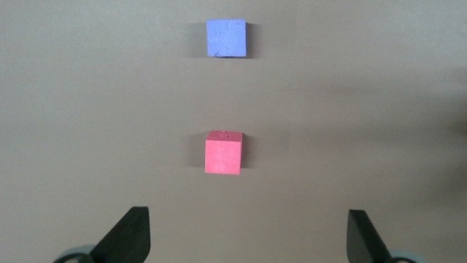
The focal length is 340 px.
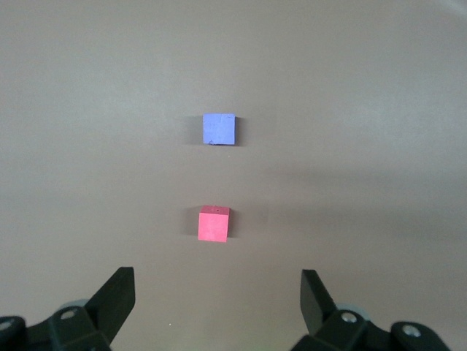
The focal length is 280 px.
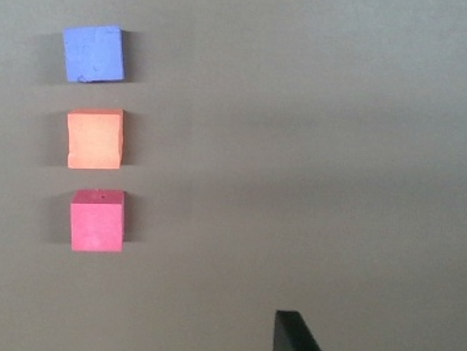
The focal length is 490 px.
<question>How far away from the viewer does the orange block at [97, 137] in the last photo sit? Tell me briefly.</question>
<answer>About 560 mm from the camera.</answer>
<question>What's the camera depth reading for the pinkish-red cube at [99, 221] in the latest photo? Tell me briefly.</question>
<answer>Depth: 572 mm.</answer>
